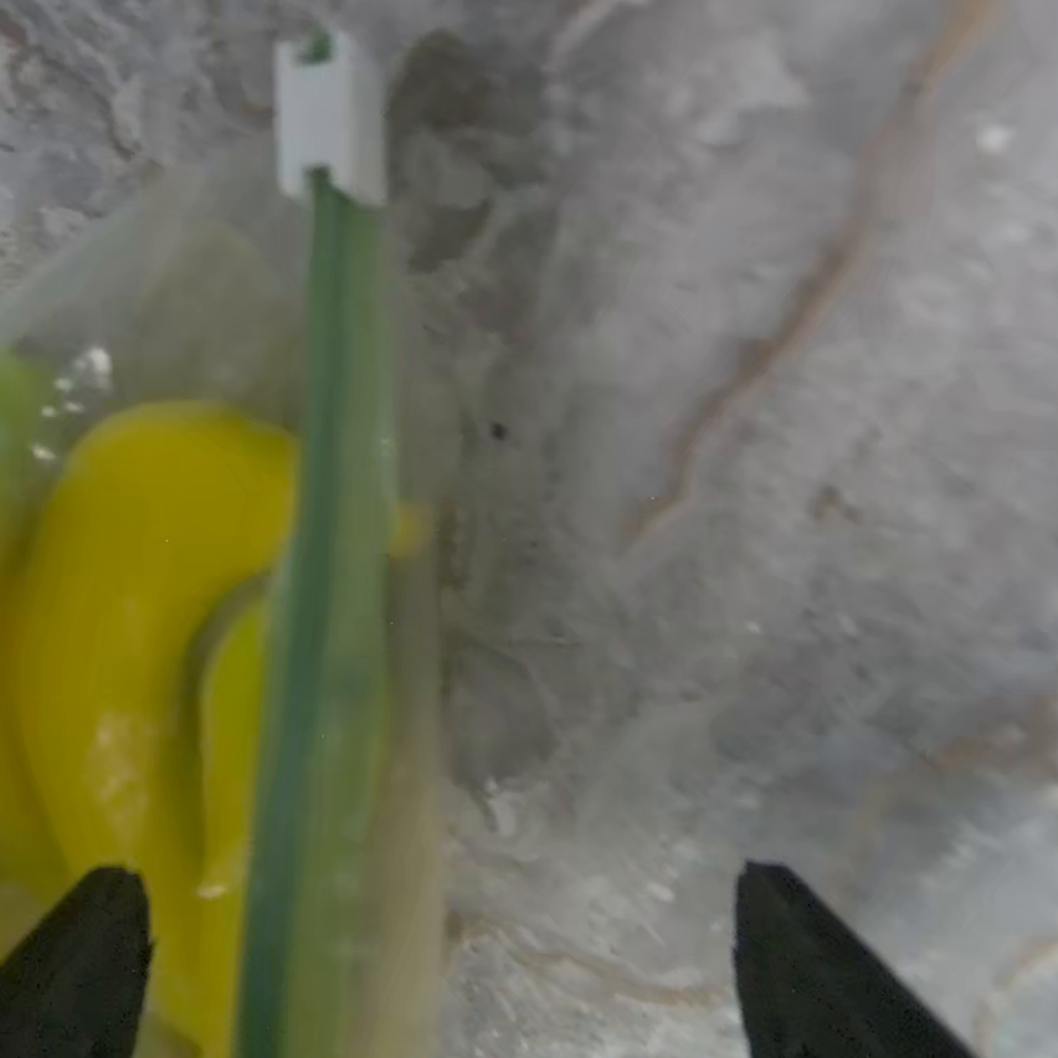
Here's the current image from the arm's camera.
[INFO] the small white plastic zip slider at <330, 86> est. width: 0.5 in
